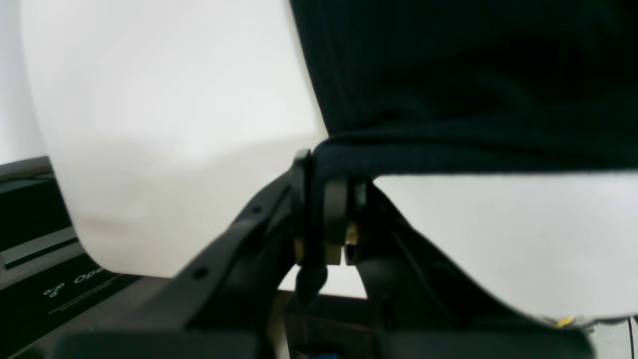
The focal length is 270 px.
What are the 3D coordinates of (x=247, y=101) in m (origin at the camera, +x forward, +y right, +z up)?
(0.206, -0.058, 0.061)

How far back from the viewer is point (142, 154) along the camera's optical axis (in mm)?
258

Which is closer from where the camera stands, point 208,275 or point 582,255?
point 208,275

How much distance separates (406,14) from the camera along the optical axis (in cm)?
14.1

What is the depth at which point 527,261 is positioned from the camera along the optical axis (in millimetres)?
146

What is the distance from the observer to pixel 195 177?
0.827 feet

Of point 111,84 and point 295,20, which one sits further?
point 111,84

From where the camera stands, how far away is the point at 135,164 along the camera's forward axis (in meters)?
0.26

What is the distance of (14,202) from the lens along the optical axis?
70.2 cm

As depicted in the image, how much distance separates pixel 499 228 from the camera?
0.487 ft

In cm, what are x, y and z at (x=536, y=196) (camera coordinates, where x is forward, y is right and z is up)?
(13.7, 10.8, -0.7)

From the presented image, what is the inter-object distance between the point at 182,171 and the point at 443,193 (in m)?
0.23

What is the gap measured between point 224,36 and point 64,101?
20.1 centimetres

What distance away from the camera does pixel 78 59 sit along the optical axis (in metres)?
0.25

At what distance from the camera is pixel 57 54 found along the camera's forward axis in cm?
25.9

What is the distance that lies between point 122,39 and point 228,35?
0.11 m

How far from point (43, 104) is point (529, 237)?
17.25 inches

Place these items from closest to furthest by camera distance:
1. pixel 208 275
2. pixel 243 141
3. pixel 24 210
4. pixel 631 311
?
pixel 208 275, pixel 631 311, pixel 243 141, pixel 24 210

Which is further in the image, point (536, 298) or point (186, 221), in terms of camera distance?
point (186, 221)

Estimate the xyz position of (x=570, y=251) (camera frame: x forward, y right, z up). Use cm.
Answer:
(13.6, 12.6, -3.5)

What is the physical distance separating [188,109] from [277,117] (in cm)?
9.0

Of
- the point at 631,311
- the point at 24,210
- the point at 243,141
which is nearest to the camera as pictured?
the point at 631,311

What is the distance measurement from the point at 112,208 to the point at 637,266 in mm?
406
